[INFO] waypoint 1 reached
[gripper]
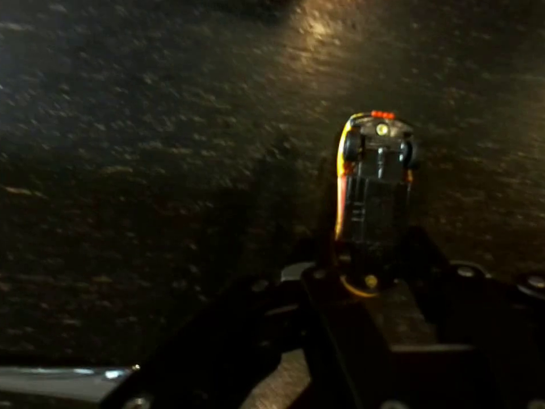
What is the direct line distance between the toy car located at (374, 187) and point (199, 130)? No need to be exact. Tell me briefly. About 3 inches.
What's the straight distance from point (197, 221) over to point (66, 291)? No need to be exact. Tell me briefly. roughly 2 inches
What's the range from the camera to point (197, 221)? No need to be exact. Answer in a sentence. It's 7 inches away.
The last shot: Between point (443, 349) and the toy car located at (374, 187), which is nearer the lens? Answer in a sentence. Point (443, 349) is in front.
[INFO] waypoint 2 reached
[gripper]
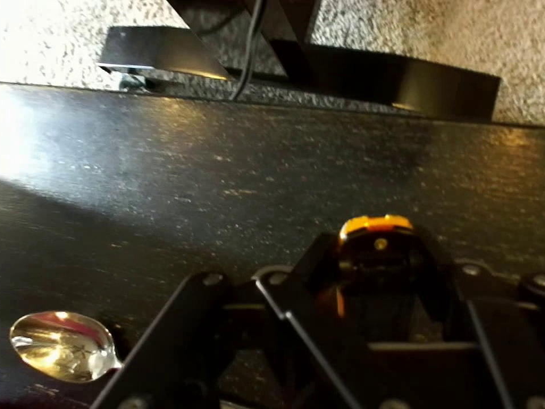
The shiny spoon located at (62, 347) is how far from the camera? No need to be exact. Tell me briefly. Depth: 10 inches.
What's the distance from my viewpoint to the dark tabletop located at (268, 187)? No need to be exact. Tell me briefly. 11 inches, roughly.
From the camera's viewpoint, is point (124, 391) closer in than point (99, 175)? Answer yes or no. yes
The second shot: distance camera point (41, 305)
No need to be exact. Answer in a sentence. The camera is 12 inches from point (41, 305).
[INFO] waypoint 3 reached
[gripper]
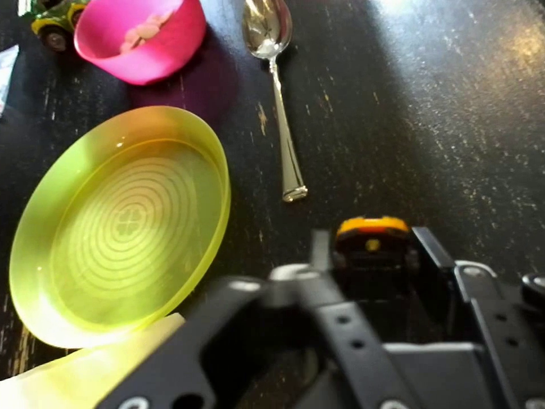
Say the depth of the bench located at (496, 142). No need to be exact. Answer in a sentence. Its depth is about 9 inches.
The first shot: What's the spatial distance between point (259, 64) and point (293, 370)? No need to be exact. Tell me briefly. Roughly 5 inches.
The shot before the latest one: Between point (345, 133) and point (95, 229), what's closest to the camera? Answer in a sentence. The nearer one is point (345, 133).
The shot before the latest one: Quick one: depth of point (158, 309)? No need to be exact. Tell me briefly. Roughly 11 inches from the viewpoint.
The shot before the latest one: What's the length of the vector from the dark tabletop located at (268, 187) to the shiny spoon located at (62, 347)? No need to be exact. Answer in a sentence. It comes to 6 inches.
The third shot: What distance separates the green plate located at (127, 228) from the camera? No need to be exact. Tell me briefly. Roughly 13 inches.
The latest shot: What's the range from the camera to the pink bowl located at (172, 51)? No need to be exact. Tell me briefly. Estimated at 14 inches.
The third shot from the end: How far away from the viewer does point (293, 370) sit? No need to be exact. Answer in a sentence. Its depth is about 7 inches.
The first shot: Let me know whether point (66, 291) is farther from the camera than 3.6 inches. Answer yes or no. yes
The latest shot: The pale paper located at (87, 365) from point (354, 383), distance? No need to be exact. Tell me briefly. 10 inches or so.
